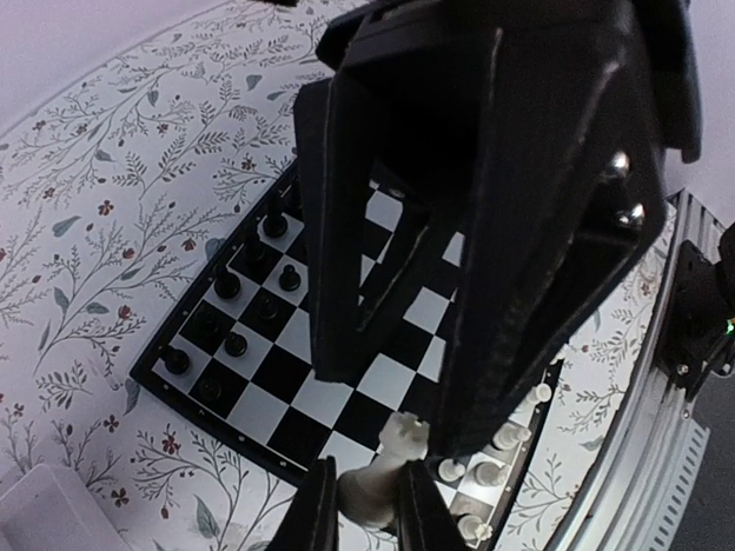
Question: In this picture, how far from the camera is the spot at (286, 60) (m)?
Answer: 0.434 m

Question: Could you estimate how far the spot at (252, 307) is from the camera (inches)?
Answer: 11.0 in

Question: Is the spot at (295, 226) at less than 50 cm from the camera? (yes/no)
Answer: Yes

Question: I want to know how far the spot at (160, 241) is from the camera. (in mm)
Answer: 308 mm

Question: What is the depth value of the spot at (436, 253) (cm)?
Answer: 12.6 cm

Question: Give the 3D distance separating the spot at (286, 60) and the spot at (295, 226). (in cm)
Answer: 25.7 cm

